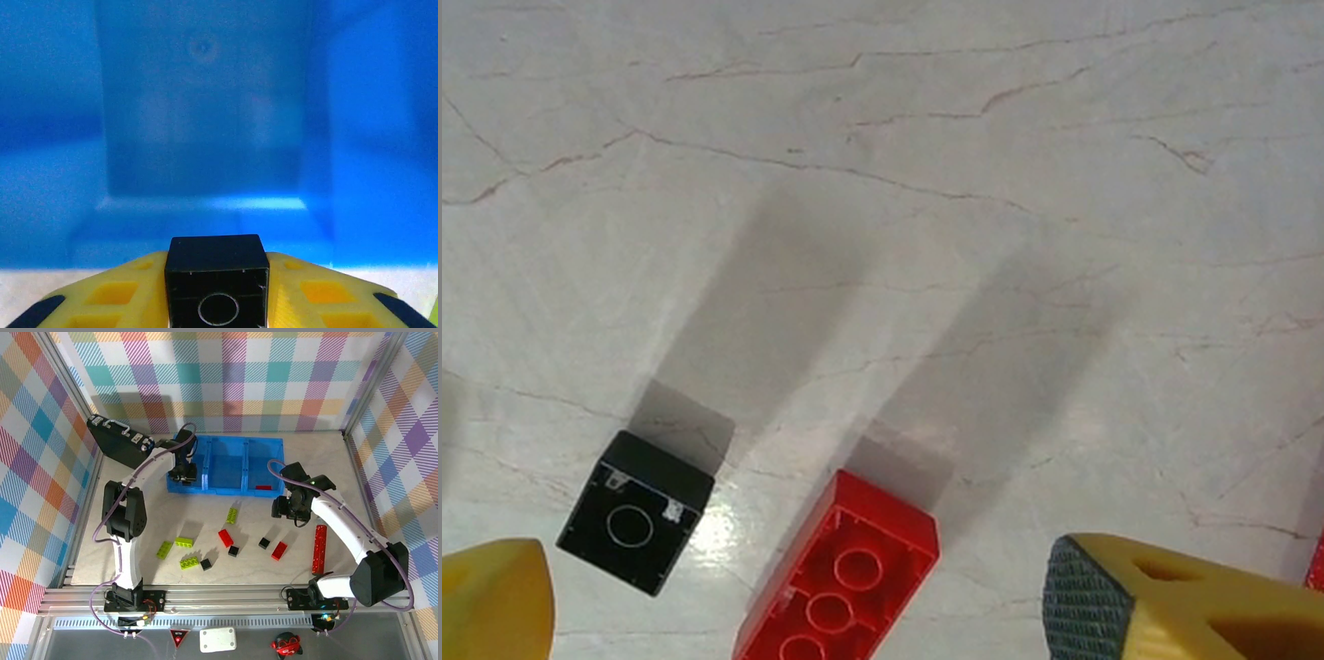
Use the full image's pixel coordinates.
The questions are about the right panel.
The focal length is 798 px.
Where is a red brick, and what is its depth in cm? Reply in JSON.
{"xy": [837, 596], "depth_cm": 21.5}
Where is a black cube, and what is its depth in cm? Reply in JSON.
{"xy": [637, 513], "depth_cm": 21.6}
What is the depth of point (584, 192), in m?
0.218
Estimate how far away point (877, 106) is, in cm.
20.4
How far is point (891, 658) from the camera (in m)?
0.245
